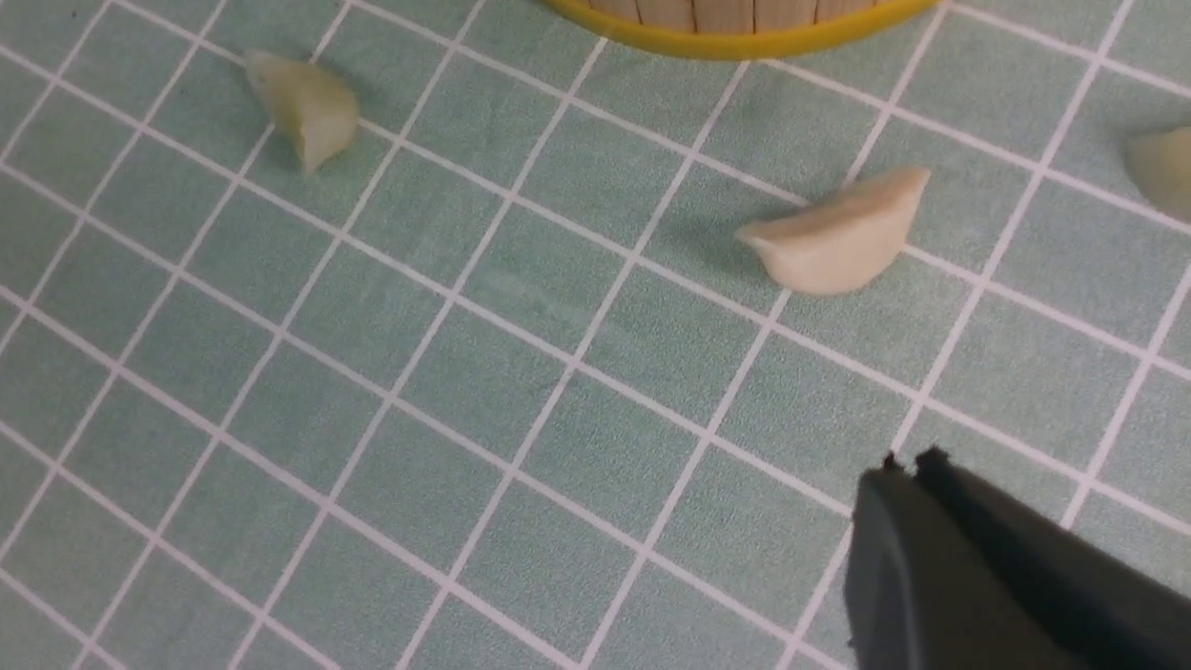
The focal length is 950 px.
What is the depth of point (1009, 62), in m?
0.299
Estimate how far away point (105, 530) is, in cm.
32.9
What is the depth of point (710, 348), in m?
0.297
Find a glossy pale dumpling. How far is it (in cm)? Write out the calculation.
Pixel: (828, 247)
Edges: (830, 197), (865, 285)
Apparent span = √((865 - 830)² + (285 - 197)²) = 95 px
Actual span ≈ 2.8 cm
Depth = focal length × actual span / apparent span = 950 × 2.8 / 95 = 28.0 cm
